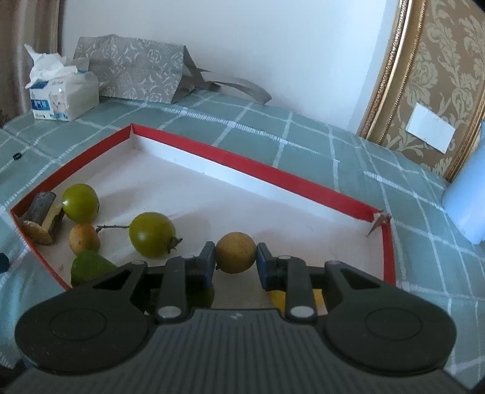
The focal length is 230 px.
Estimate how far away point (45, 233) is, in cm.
13.2
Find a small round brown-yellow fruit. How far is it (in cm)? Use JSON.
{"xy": [236, 248], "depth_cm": 13.0}
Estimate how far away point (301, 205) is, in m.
0.233
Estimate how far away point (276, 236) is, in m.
0.206
